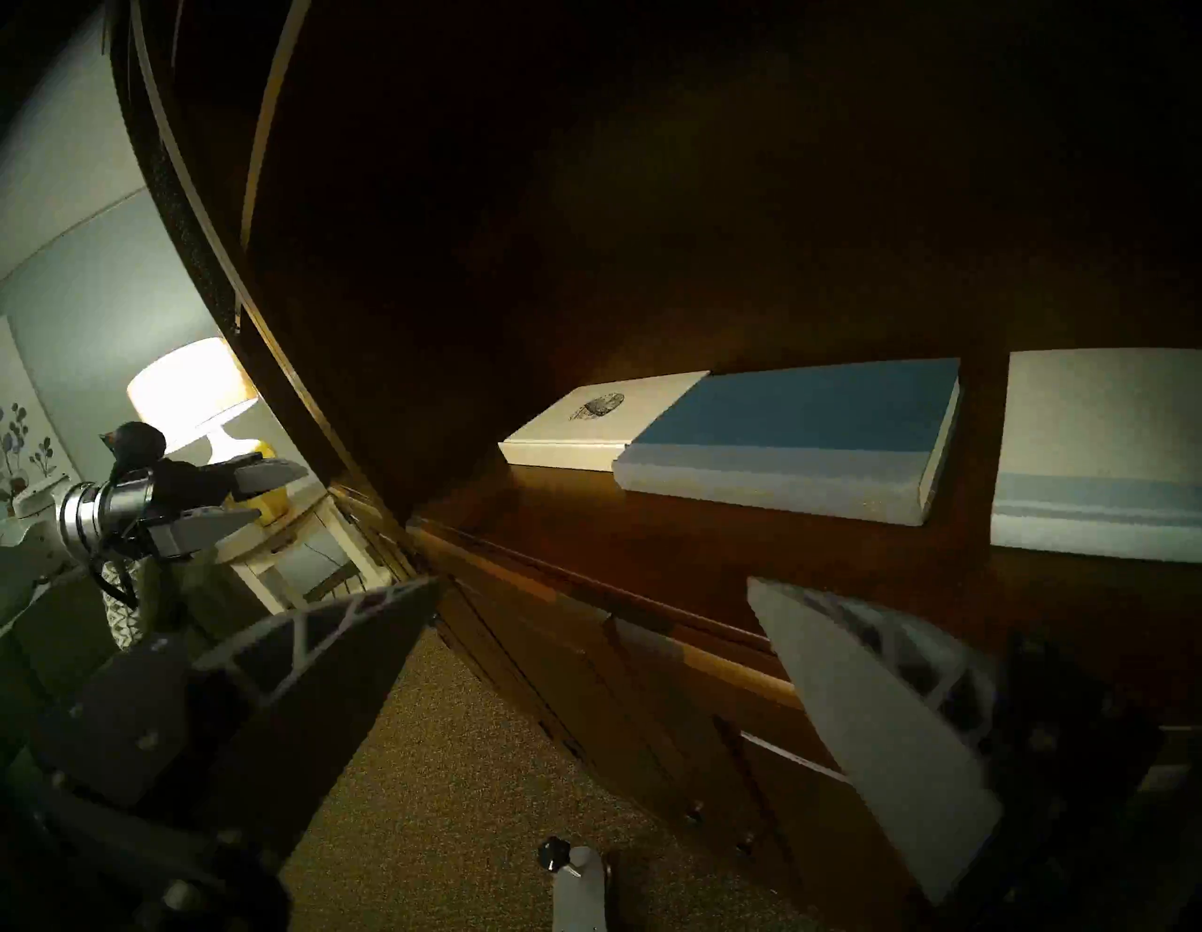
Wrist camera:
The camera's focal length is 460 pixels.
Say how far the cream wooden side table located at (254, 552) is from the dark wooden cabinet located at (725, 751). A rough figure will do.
about 78 inches
